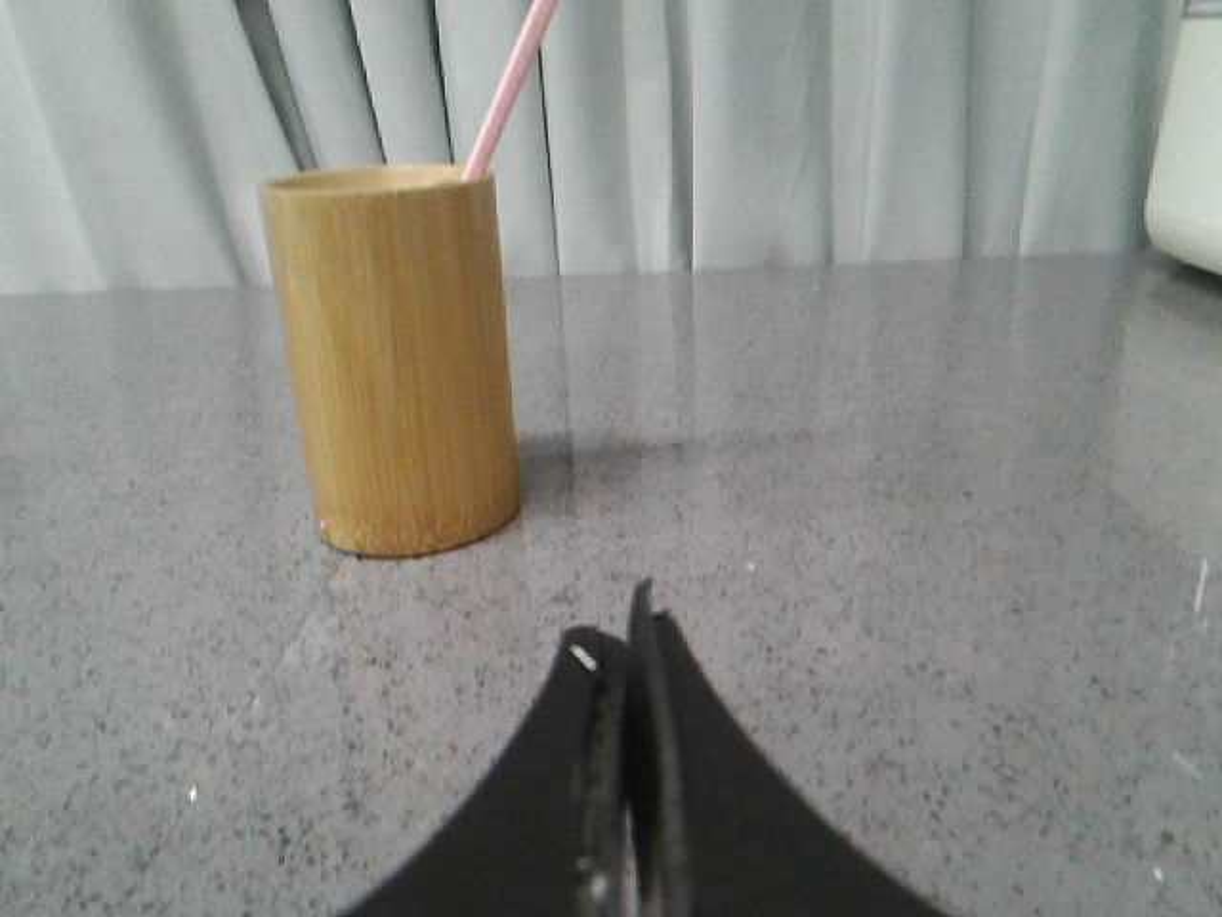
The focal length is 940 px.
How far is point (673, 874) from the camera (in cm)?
6.6
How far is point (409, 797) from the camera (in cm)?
23.4
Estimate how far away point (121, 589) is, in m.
0.34
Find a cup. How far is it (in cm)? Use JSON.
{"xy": [384, 249], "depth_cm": 30.5}
